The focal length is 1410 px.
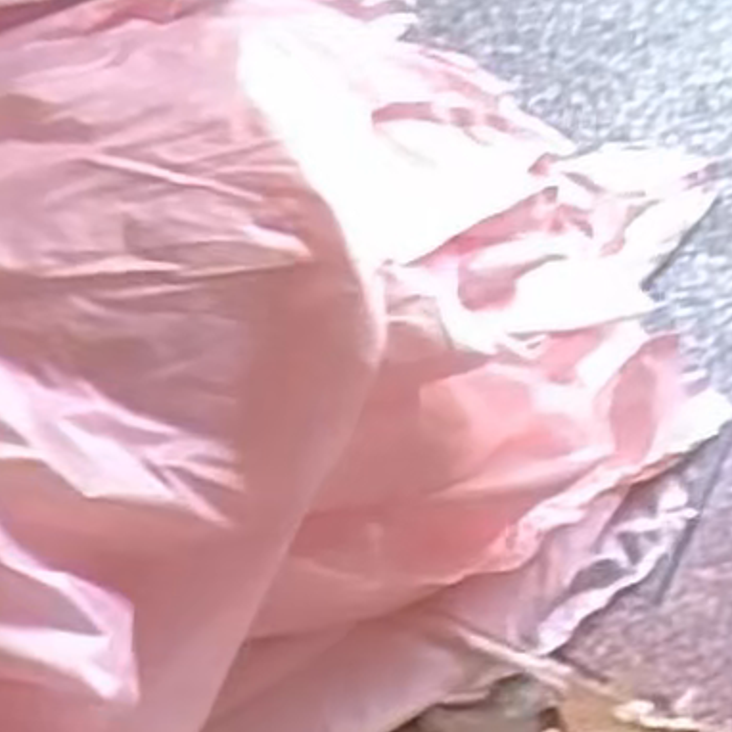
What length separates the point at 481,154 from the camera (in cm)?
86.2

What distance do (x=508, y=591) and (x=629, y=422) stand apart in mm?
133

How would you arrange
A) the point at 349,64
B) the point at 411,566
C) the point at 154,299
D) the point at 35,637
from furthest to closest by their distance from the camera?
the point at 349,64, the point at 411,566, the point at 154,299, the point at 35,637

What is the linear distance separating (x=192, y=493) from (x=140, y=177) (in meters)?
0.151

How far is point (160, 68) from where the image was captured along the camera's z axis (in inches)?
27.86

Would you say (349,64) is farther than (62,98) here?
Yes

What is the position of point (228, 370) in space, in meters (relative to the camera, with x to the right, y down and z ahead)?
(-0.064, 0.002, 0.655)

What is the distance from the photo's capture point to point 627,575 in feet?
2.796

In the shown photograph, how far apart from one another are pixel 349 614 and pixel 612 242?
1.255ft

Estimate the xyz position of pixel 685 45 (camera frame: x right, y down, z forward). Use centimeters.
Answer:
(26.4, -26.6, 116.9)

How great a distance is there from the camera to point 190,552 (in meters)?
0.642

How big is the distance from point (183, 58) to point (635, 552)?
402 mm

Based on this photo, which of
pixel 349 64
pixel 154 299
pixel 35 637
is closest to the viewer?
pixel 35 637

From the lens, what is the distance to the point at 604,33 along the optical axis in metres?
1.163

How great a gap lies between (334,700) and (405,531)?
96 mm

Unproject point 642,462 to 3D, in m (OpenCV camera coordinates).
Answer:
(0.168, 0.059, 0.862)

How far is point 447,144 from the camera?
2.734 ft

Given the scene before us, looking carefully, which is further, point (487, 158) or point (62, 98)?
point (487, 158)

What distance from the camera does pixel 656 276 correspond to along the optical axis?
0.992 meters

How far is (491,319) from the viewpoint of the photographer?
81.7 centimetres

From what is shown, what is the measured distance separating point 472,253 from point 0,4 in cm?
30.8

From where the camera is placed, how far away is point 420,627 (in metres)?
0.767
